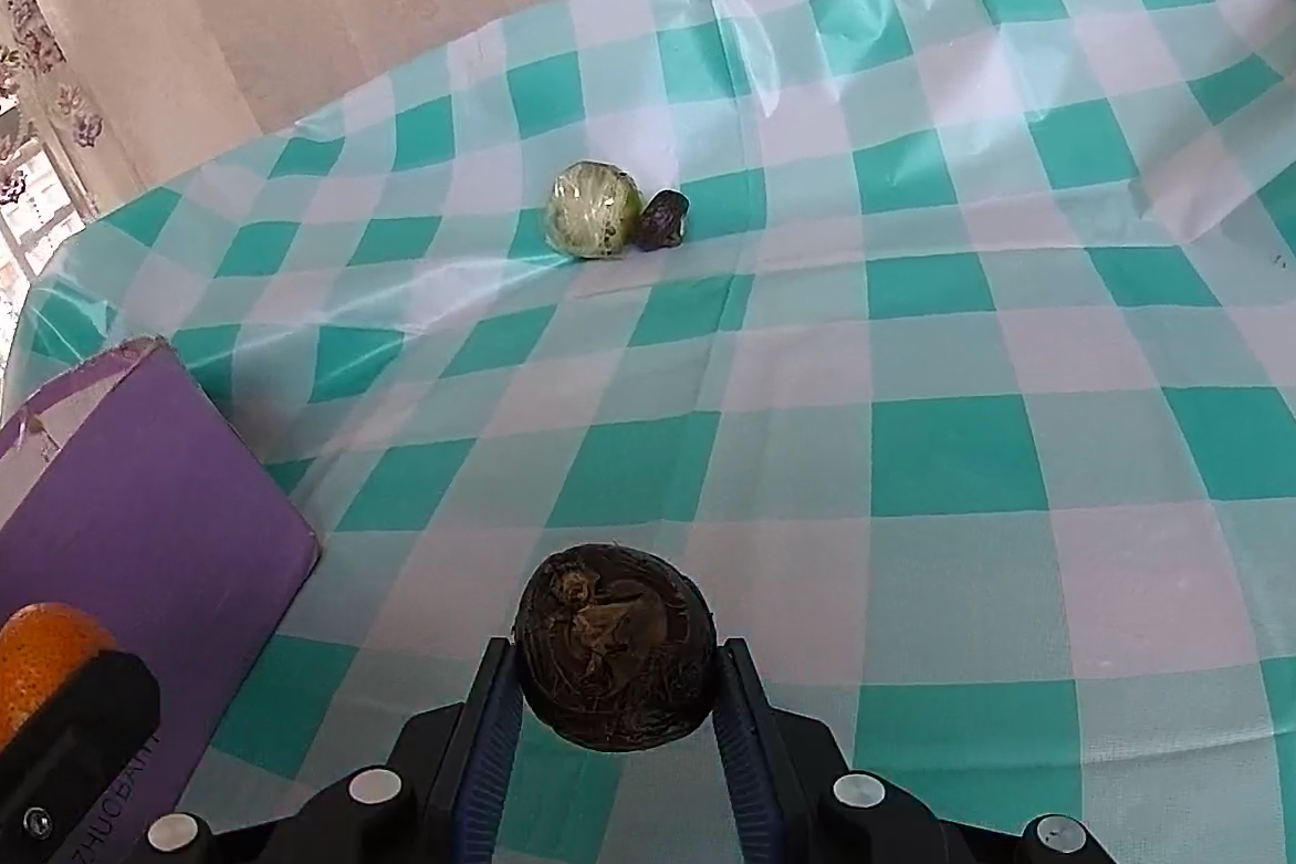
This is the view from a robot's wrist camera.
Edge to edge, the dark brown wrinkled fruit near 614,644 spans 3.5 centimetres.
Comparing the table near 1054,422 and the dark brown wrinkled fruit near 614,644, the smaller distance from the camera belongs to the dark brown wrinkled fruit.
Relative to the camera, the small dark fruit near 665,218 sits at a depth of 37.2 centimetres.
The 3D distance between the wrapped green fruit near 596,209 and the dark brown wrinkled fruit near 614,644 comes to 33.7 centimetres.
